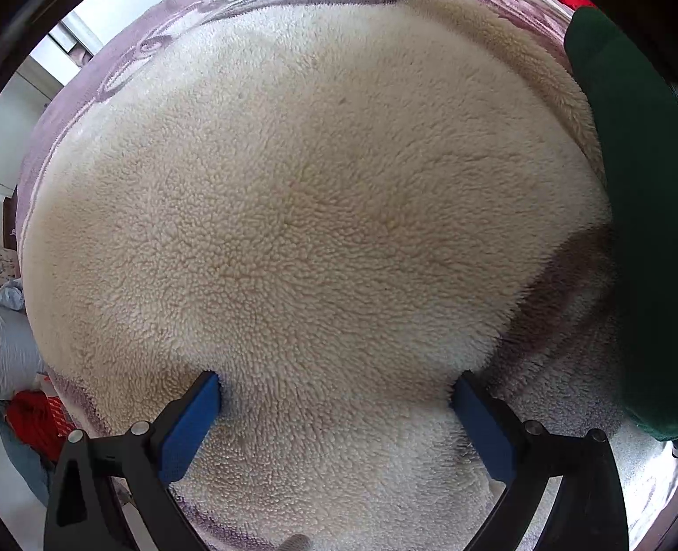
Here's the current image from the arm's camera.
1. Is the gap between the camera and the spot at 347,115 smaller than 7.5 centimetres?
1) Yes
2) No
2
2. Is the gap between the camera and the spot at 257,87 smaller than 7 centimetres?
1) Yes
2) No
2
3. Is the gap between the camera and the spot at 497,426 smaller than 3 centimetres?
1) Yes
2) No
2
4. Is the gap between the camera and the spot at 103,235 smaller than 26 centimetres?
1) Yes
2) No
1
